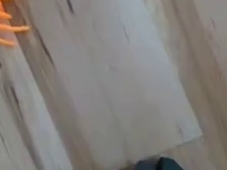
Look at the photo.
i need the depth for point (126, 106)
In cm, please. Reply in plain English.
Answer:
It's roughly 9.0 cm from the lens.
For this image, determine the depth of point (198, 147). In cm, please. Reply in plain English.
Answer:
Looks like 8.6 cm.
Could you tell me how far apart point (126, 106) and point (53, 135) really are (cm)? Reply in plain English.
Answer:
~2.2 cm
